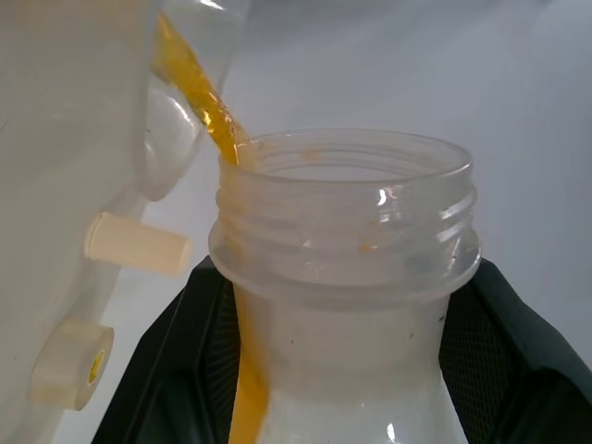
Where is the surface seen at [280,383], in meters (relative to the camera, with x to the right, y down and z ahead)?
(-0.002, 0.035, 0.078)

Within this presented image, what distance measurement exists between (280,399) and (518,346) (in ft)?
0.16

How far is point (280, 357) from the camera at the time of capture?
2.91 inches

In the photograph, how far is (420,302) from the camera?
70 mm

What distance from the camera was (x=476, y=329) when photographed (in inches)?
2.72

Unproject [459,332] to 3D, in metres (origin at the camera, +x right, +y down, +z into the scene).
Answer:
(0.034, 0.023, 0.074)

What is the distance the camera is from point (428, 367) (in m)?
0.08

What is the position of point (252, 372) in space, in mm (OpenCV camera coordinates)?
(-8, 33, 79)

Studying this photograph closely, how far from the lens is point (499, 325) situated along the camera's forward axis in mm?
64

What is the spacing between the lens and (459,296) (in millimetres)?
74

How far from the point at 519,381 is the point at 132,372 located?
64 millimetres

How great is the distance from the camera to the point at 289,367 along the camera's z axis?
75mm

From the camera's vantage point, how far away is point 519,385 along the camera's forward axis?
60 millimetres

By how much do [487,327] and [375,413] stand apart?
32 mm

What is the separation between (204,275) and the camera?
0.07 metres
